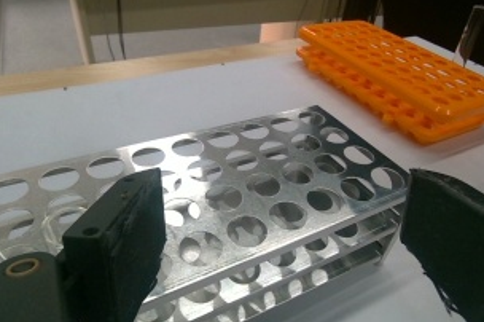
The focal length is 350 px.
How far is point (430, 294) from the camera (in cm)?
22.9
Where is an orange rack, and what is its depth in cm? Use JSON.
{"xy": [427, 96], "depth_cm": 34.0}
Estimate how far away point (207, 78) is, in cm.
43.3
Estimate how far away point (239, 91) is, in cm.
41.7
